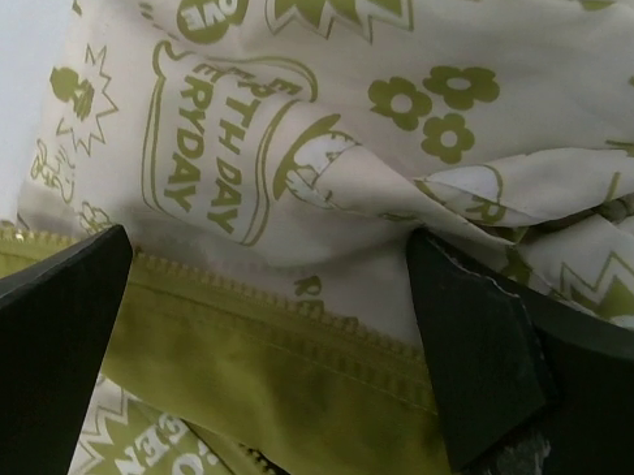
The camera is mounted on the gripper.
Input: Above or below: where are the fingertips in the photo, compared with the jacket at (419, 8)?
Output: below
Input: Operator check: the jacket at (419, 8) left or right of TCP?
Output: right
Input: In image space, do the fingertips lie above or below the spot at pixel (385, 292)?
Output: above
